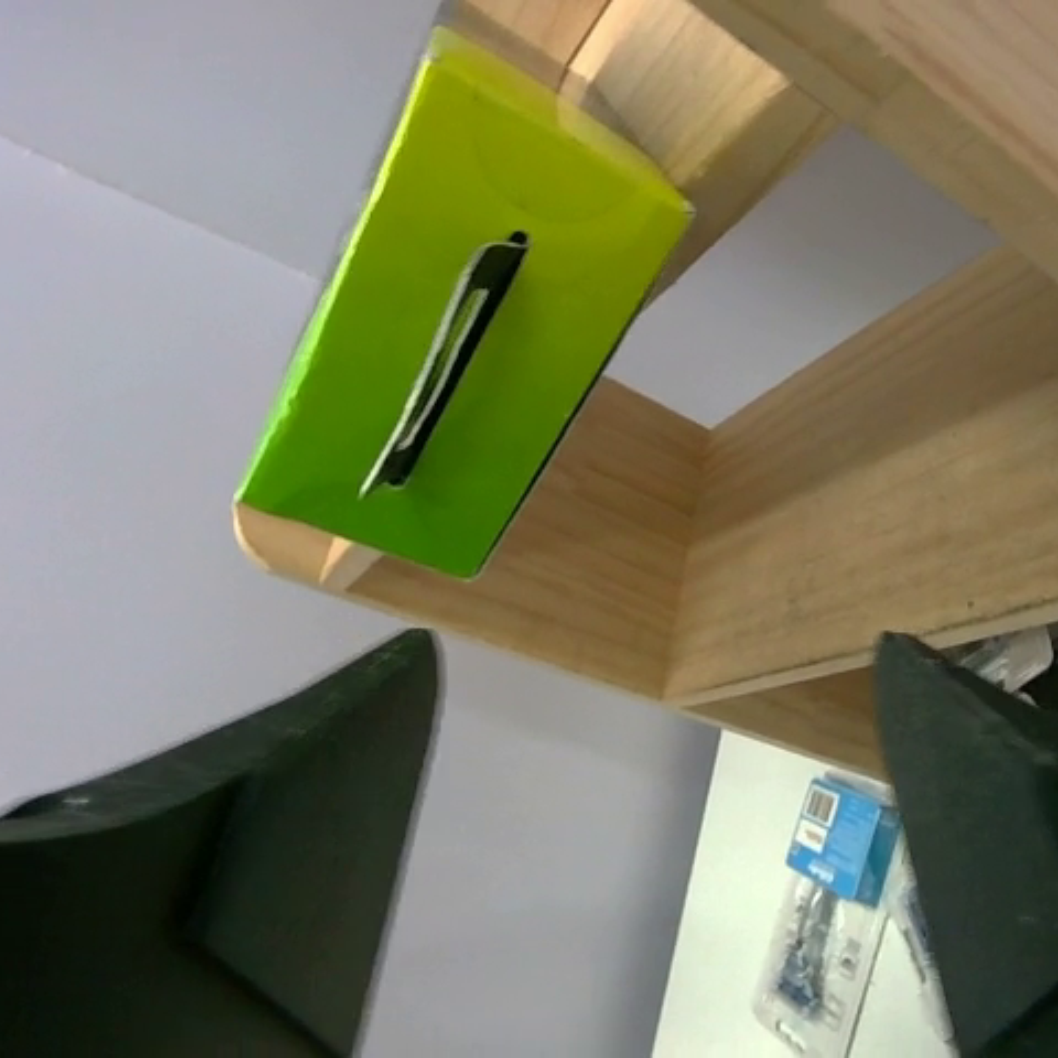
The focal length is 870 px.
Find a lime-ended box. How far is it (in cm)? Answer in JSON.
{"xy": [452, 309], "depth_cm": 16.4}
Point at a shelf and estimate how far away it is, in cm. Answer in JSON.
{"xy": [1015, 486], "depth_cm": 35.2}
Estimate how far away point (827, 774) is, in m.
0.673
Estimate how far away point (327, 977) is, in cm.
10.0
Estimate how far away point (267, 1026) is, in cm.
8.5
